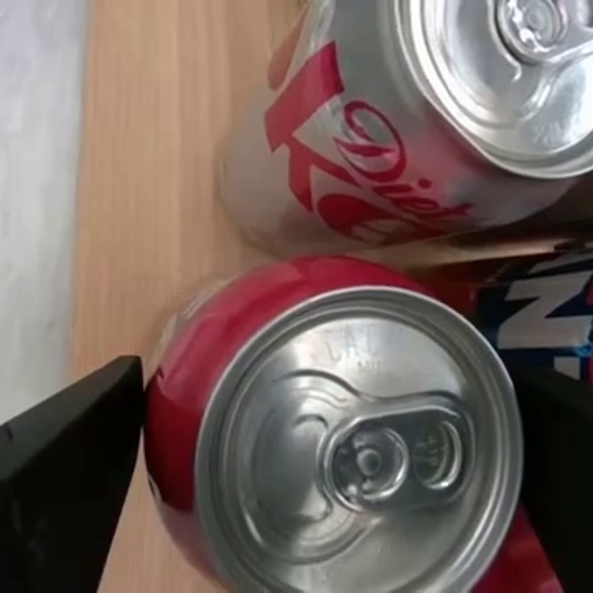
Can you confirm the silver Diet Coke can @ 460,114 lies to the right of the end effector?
Yes

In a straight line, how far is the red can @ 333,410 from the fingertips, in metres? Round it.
0.03

